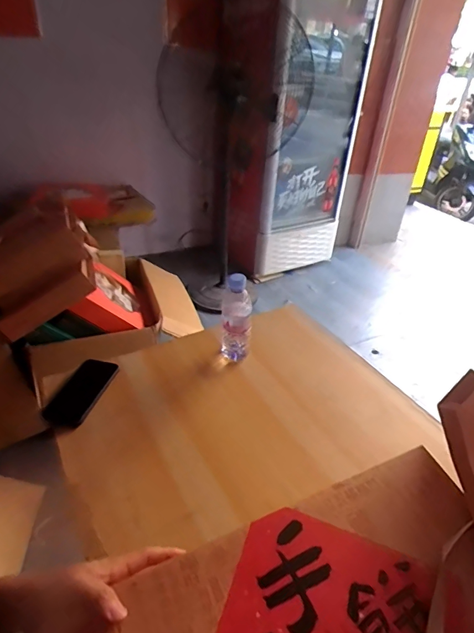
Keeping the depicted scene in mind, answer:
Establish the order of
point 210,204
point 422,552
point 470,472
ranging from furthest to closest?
point 210,204, point 470,472, point 422,552

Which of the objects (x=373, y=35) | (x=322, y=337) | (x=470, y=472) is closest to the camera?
(x=470, y=472)

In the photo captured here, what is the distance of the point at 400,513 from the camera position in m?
0.49

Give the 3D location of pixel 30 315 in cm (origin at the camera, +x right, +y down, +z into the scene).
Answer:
(-63.6, -0.4, 128.8)

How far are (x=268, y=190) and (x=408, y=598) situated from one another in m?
2.25

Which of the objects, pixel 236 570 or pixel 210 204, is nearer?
pixel 236 570

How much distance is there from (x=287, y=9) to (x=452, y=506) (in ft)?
7.21

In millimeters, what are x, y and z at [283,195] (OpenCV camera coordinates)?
(276, -722, 2495)

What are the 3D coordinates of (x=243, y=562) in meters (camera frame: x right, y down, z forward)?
(0.007, 0.256, 0.437)

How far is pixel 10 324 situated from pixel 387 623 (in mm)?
1240

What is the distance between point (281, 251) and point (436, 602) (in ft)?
7.80

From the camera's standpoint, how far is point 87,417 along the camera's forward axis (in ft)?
2.37

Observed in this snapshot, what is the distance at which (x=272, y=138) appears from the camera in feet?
7.33

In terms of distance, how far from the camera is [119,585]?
1.337 feet

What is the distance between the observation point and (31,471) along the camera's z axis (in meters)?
1.35

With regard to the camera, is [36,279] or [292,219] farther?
[292,219]

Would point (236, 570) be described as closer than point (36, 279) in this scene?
Yes

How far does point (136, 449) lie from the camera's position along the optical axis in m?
0.68

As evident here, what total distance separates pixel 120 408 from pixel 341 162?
7.692 feet

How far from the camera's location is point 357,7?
2.20 meters

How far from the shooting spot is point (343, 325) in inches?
94.26

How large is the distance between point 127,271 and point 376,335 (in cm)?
138.0

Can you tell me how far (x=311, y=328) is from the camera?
97.7cm
